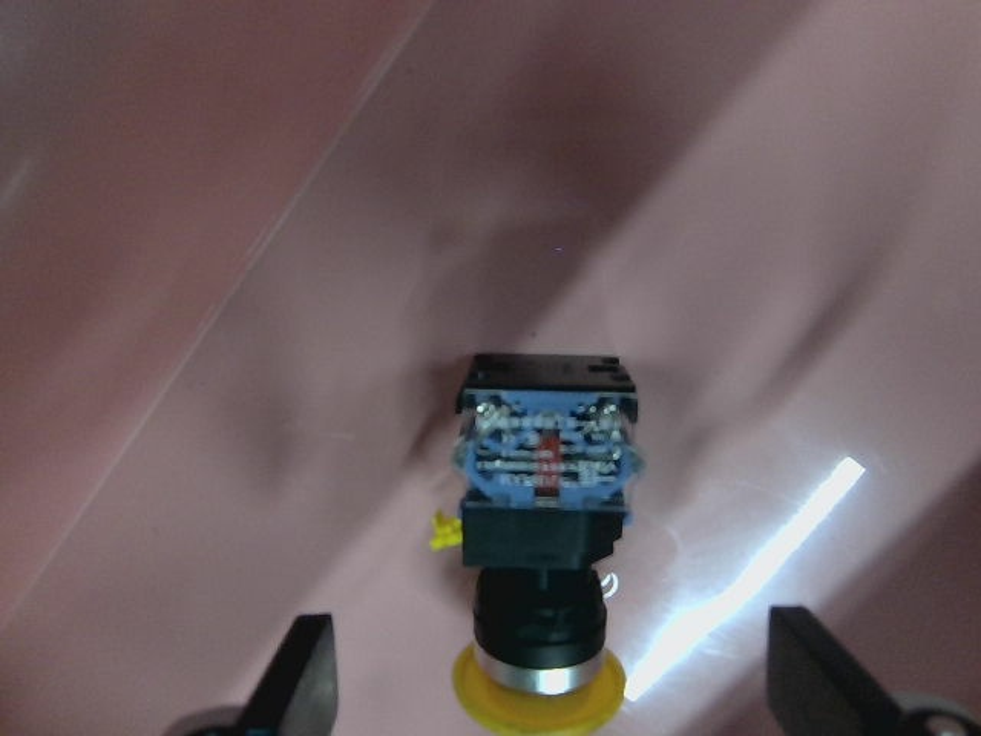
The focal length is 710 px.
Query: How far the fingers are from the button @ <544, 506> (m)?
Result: 0.039 meters away.
